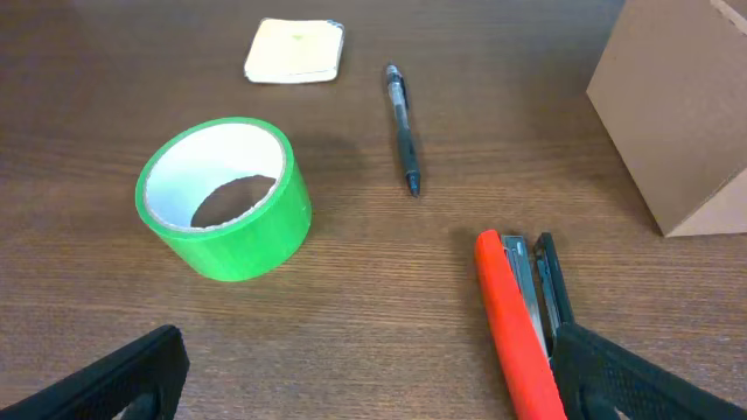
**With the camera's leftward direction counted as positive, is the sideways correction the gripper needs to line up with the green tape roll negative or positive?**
Positive.

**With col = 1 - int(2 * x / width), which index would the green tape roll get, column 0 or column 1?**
Column 1.

